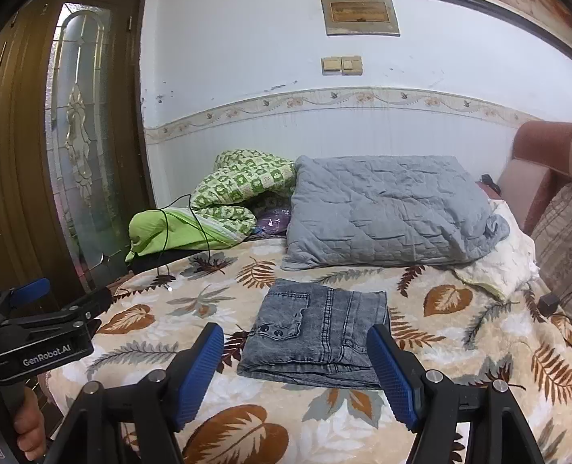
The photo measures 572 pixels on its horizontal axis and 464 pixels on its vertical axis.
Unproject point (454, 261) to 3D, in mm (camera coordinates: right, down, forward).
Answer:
(459, 69, 562)

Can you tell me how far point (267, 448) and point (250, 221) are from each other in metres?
0.683

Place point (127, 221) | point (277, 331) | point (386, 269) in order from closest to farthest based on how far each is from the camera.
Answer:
point (277, 331) → point (386, 269) → point (127, 221)

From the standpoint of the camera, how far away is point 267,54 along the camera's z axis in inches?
36.96

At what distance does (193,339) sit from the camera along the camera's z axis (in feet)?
1.379

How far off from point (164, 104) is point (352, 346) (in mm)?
1443

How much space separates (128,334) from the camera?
1.398ft

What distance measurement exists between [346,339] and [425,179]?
0.555m

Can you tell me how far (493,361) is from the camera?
0.893ft

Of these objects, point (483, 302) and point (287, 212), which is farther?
point (287, 212)

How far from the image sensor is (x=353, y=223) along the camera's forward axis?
0.638m

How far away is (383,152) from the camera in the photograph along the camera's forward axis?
96.5 centimetres

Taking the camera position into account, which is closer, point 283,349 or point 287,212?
point 283,349

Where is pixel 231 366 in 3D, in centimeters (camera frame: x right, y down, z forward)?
(-9.1, 22.0, 35.9)

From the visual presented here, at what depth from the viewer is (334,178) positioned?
750mm

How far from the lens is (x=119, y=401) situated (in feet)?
0.195

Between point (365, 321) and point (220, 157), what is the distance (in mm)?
970

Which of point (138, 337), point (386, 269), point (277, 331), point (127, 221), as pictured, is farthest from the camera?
point (127, 221)

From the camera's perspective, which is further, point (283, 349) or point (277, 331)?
point (277, 331)

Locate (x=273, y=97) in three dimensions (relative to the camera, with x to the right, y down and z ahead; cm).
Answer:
(-5.9, -61.2, 100.8)

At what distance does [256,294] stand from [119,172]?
1002 millimetres

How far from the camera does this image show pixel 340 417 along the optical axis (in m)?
0.254

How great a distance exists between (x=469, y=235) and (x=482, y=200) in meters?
0.152
